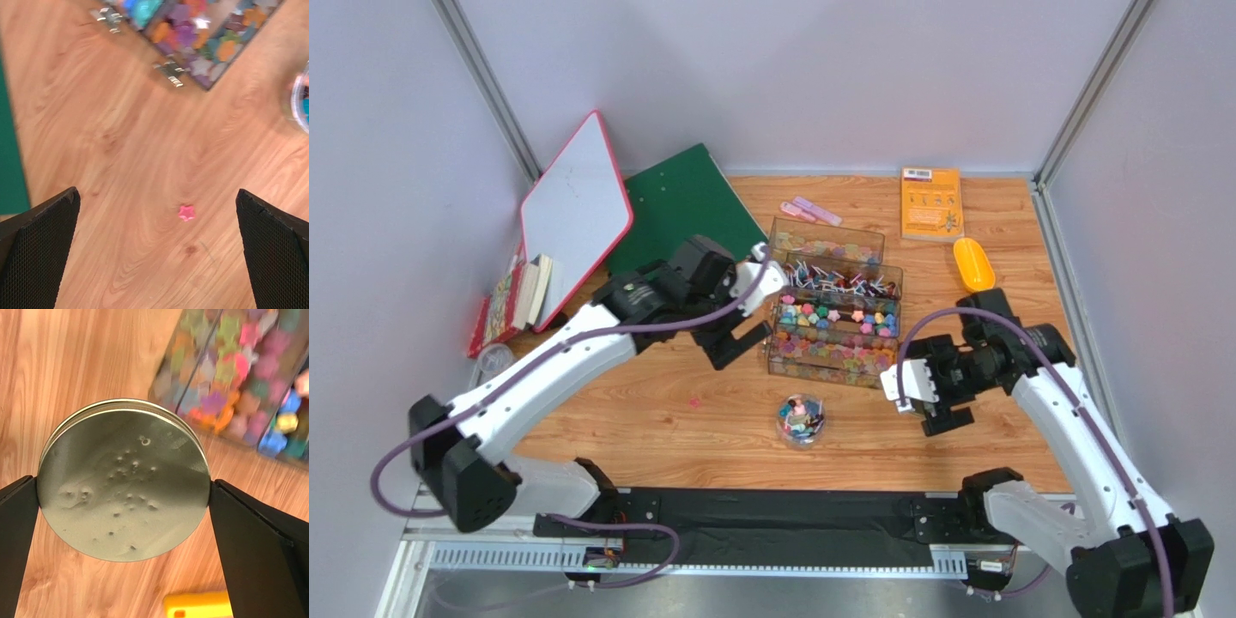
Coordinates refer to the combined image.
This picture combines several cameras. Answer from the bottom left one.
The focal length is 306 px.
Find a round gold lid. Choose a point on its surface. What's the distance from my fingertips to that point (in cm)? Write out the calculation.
Where the fingertips would meet: at (123, 486), depth ~ 14.9 cm
Round gold lid: at (123, 479), depth ~ 13.8 cm
Forward = object depth - fingertip depth = 13.8 - 14.9 = -1.1 cm
Right of the fingertips ~ 0.0 cm
Down from the fingertips ~ -0.5 cm
Distance = sqrt(forward**2 + right**2 + down**2) = sqrt((-1.1)**2 + 0.0**2 + (-0.5)**2) = 1.2 cm
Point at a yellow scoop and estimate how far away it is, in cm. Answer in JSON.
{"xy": [199, 605], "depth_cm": 34.8}
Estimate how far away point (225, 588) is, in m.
0.385
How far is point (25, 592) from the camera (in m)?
0.304
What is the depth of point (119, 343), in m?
0.240
